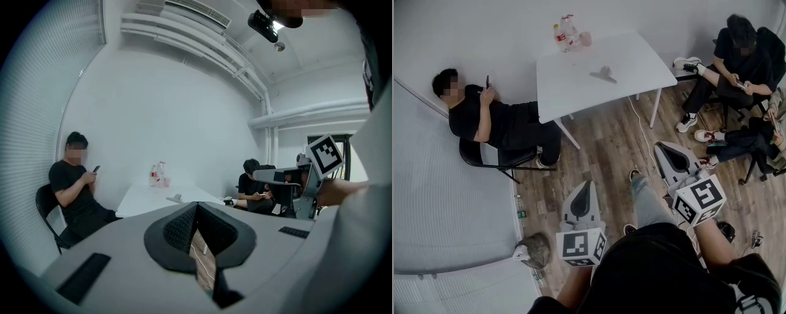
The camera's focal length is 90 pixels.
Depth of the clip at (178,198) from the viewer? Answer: around 71.4 cm
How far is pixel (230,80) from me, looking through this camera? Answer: around 161.6 cm
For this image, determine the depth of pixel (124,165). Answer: around 85.5 cm
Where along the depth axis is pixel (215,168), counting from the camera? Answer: around 142.2 cm
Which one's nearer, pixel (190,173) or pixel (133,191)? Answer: pixel (133,191)
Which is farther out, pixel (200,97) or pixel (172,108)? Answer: pixel (200,97)
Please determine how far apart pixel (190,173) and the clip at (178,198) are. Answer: around 52.5 cm
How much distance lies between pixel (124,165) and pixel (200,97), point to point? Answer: around 137.2 cm
